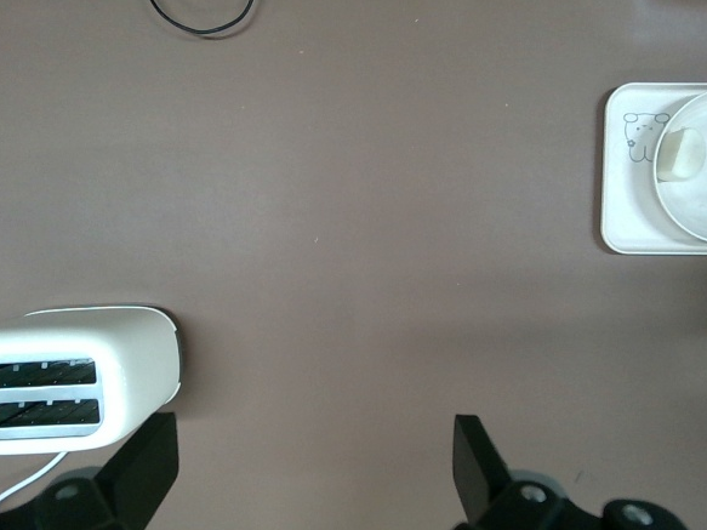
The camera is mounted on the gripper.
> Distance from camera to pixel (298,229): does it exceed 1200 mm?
no
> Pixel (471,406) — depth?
about 635 mm
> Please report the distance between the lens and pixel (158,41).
about 602 mm
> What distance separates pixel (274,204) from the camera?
about 617 mm
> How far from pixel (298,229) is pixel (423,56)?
about 278 mm
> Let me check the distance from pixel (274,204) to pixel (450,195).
about 231 mm
